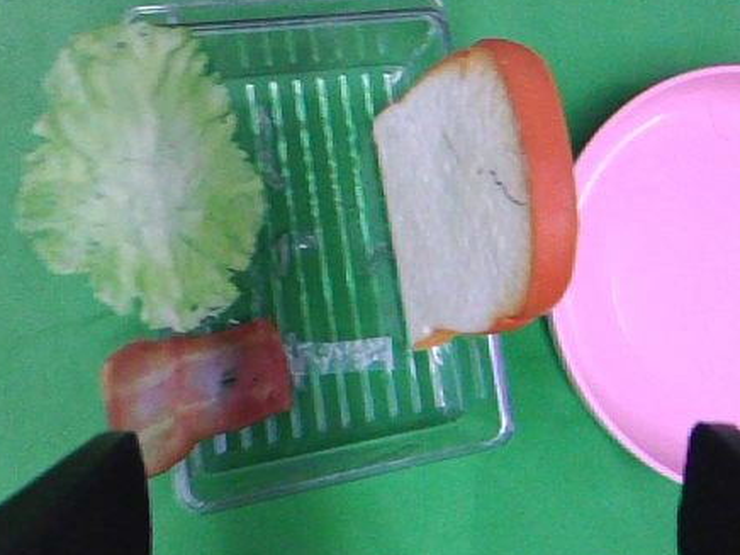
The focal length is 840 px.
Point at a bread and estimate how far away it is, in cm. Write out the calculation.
Pixel: (474, 143)
Edge pixels: (457, 51), (504, 329)
Apparent span = √((504 − 457)² + (329 − 51)²) = 282 px
Real span ≈ 10.1 cm
Depth = focal length × real span / apparent span = 840 × 10.1 / 282 = 30.1 cm
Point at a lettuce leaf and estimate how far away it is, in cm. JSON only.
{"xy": [141, 197], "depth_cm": 31.1}
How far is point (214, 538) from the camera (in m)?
0.35
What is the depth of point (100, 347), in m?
0.35
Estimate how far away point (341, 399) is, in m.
0.37
